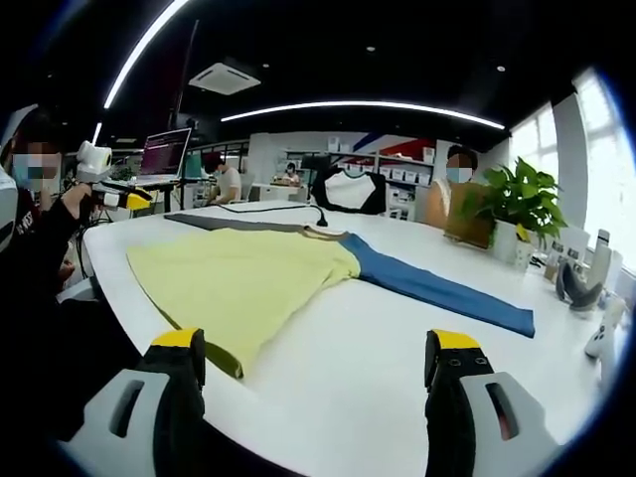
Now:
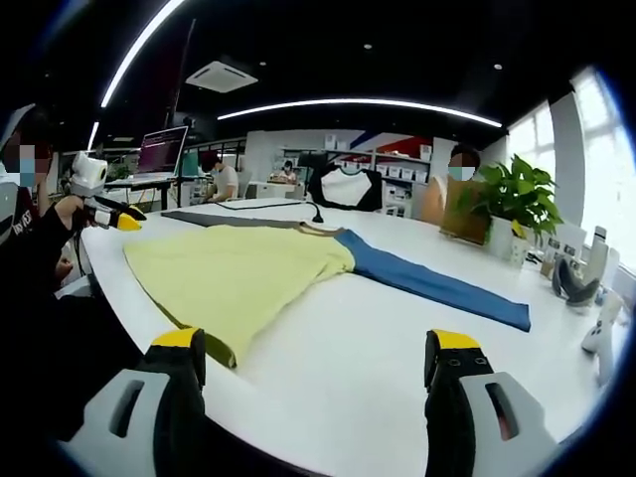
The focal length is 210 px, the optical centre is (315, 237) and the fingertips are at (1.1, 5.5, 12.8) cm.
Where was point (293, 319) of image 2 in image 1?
[299, 327]
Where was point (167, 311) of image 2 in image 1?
[171, 318]
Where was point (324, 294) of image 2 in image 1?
[330, 301]
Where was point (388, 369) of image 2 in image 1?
[394, 376]
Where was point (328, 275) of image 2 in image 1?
[334, 281]
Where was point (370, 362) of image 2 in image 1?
[376, 370]
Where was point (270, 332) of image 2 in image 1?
[276, 341]
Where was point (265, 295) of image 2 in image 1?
[271, 302]
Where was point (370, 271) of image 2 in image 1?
[375, 277]
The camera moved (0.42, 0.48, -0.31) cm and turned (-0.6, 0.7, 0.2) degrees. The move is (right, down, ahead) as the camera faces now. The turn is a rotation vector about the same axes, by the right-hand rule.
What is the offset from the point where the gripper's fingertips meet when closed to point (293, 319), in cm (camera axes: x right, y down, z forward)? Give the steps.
In image 1: (299, 327)
Lens distortion: small
Corrected for the turn = (299, 327) rotated by (0.6, -0.7, -0.2) degrees = (297, 325)
Shift in y = 325 − 319 = 6 px, too small to triangulate
Estimated depth ≈ 19.2 cm
Right of the camera ≈ -2.1 cm
Down from the camera ≈ 7.9 cm
From the fingertips = (right, down, depth) − fingertips = (-2.1, 7.9, 19.2) − (1.1, 5.5, 12.8) = (-3.2, 2.4, 6.4) cm
Between the fingers? no
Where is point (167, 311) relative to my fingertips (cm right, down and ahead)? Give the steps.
In image 1: (171, 318)
Lens distortion: too large to triangulate
Estimated depth ≈ 15.9 cm
Right of the camera ≈ -14.5 cm
Down from the camera ≈ 7.2 cm
From the fingertips = (right, down, depth) − fingertips = (-14.5, 7.2, 15.9) − (1.1, 5.5, 12.8) = (-15.6, 1.7, 3.1) cm
Between the fingers? no
